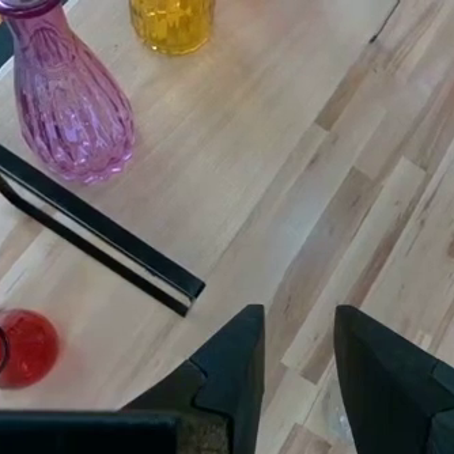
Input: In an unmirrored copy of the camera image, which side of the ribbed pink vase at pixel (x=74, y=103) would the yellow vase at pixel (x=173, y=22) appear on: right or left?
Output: right
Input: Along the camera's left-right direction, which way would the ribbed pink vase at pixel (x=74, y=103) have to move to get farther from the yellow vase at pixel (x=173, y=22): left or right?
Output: left
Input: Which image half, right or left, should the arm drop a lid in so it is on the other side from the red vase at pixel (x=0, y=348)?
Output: right
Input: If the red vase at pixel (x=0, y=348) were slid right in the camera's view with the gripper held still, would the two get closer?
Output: yes
